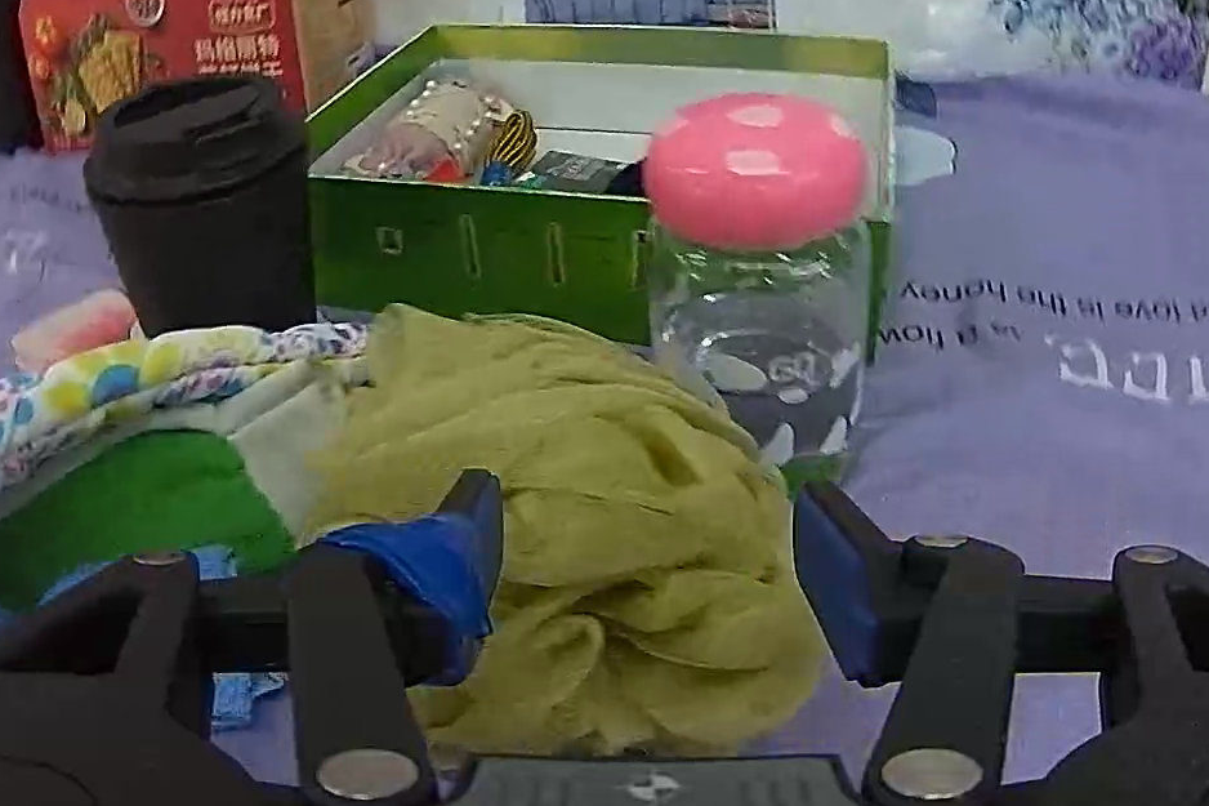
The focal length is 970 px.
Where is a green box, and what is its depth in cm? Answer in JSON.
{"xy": [436, 248], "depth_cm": 39.8}
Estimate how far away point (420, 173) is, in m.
0.489
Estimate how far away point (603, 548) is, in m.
0.178
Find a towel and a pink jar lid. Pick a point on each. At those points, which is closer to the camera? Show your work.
Towel: pixel (651, 614), depth: about 18.3 cm
Pink jar lid: pixel (744, 172), depth: about 26.2 cm
Compare the depths: 18.3 < 26.2
Answer: towel
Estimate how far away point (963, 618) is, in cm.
7.8
